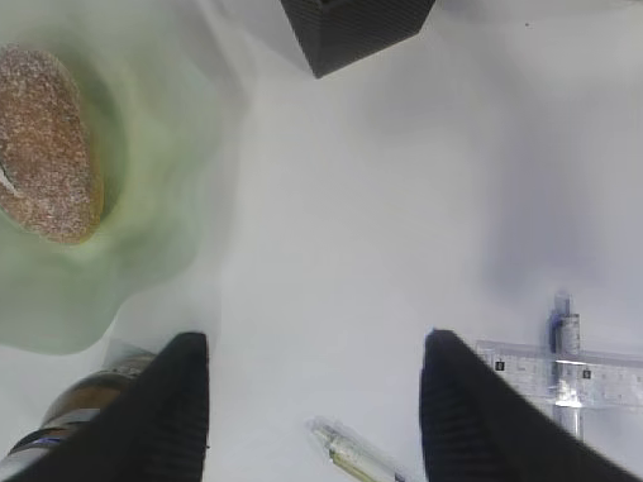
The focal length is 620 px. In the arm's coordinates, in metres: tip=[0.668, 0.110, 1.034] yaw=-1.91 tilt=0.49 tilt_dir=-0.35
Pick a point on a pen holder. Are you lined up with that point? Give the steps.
Pen holder: at (380, 14)
Spot straight below the gripper: (305, 316)
Offset right in the image: about 0.035 m
Offset up in the image: about 0.156 m
Image right, in the arm's axes = (cos(yaw), sin(yaw)) = (cos(-1.91), sin(-1.91)) = (-0.333, -0.943)
Image up, in the arm's axes = (-sin(yaw), cos(yaw)) = (0.943, -0.333)
Move = offset right * image right + offset up * image up = 0.035 * (-0.333, -0.943) + 0.156 * (0.943, -0.333) = (0.135, -0.085) m
Target = tip + move = (0.668, 0.110) + (0.135, -0.085) = (0.803, 0.025) m
Length of the move = sqrt(0.135^2 + (-0.085)^2) = 0.160 m
Lined up (within 0.02 m)? 0.160 >= 0.02, so no
